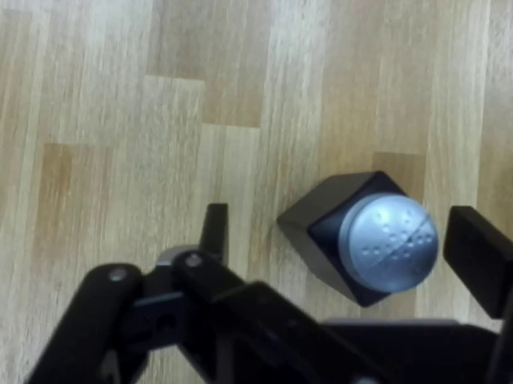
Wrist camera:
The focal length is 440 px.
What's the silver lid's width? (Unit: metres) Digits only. 0.030
